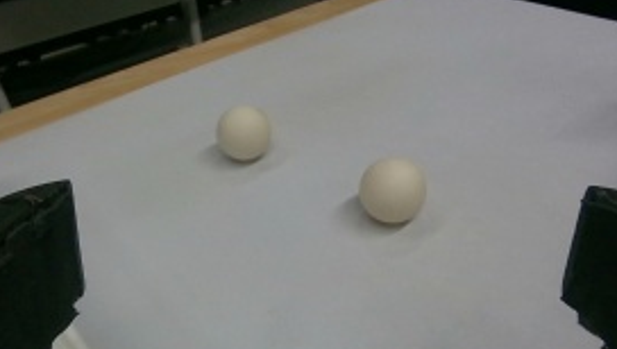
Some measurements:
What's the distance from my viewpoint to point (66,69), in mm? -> Approx. 1938 millimeters
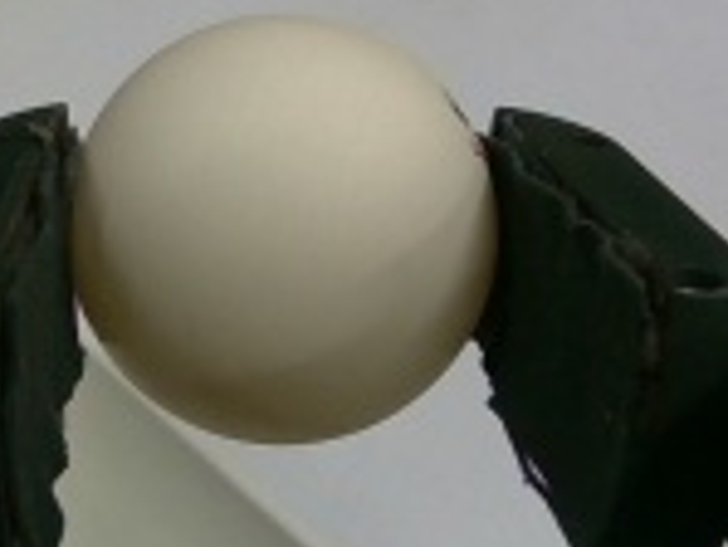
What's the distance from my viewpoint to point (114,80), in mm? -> Approx. 375 millimeters
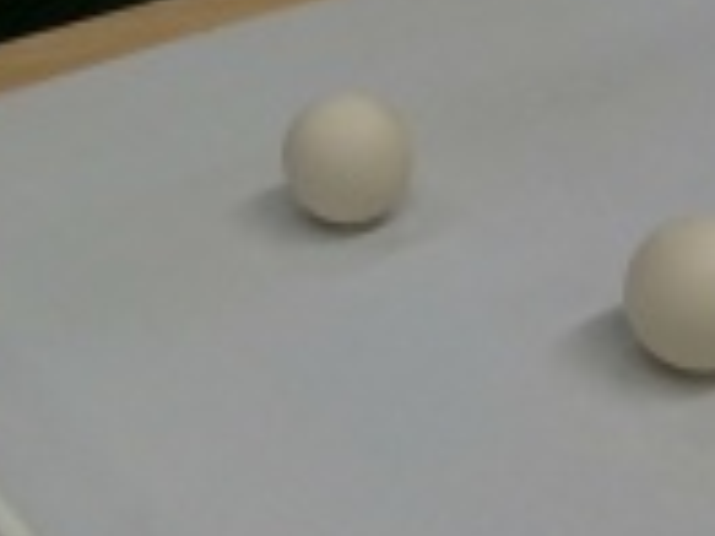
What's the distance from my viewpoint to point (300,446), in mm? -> Approx. 280 millimeters
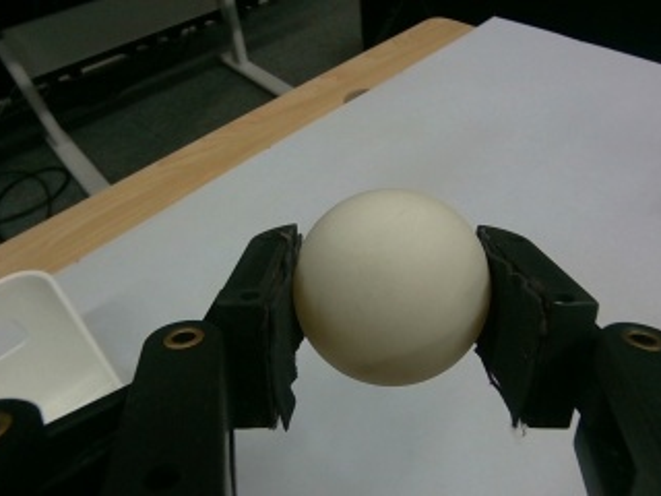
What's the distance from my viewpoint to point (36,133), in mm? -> Approx. 1664 millimeters
